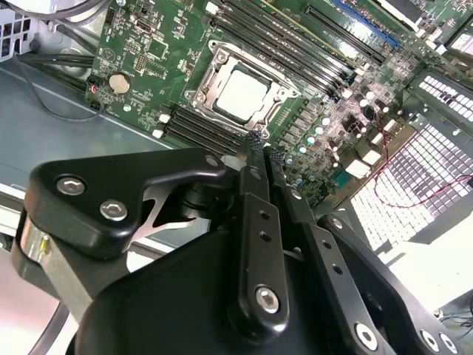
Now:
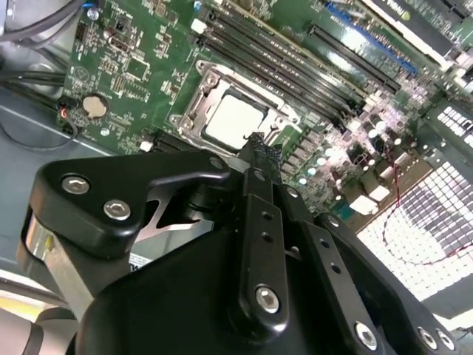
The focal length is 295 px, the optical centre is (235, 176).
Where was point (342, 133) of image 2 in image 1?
[336, 102]
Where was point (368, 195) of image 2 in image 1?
[361, 159]
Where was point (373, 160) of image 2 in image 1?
[365, 128]
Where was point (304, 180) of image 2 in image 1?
[304, 149]
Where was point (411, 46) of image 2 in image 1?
[389, 15]
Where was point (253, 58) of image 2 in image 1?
[258, 36]
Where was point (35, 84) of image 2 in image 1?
[66, 66]
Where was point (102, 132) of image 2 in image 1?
[124, 108]
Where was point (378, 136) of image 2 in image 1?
[368, 105]
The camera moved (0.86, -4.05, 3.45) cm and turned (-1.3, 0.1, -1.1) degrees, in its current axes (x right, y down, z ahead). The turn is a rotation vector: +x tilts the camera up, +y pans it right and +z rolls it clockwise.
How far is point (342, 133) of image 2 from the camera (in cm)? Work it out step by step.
Same point in image 1: (336, 102)
Lens distortion: small
With the camera's turn undone = (336, 102) rotated by (1.3, -0.1, 1.1) degrees = (337, 97)
Disparity in y = 97 − 133 = -36 px
Pixels from centre = 97 − 176 = -79 px
Depth = (focal length × move down − pixels from centre × move ahead) ÷ disparity = (295 × (-4.05) − (-79) × 3.45) ÷ (-36) = (-1194.75 − (-272.55)) ÷ (-36) = -922.2 ÷ (-36) = 25.6 cm
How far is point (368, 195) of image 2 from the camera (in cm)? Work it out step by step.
Same point in image 1: (361, 159)
Lens distortion: small
With the camera's turn undone = (361, 159) rotated by (1.3, -0.1, 1.1) degrees = (361, 155)
Disparity in y = 155 − 195 = -40 px
Pixels from centre = 155 − 176 = -21 px
Depth = (focal length × move down − pixels from centre × move ahead) ÷ disparity = (295 × (-4.05) − (-21) × 3.45) ÷ (-40) = (-1194.75 − (-72.45)) ÷ (-40) = -1122.3 ÷ (-40) = 28.1 cm
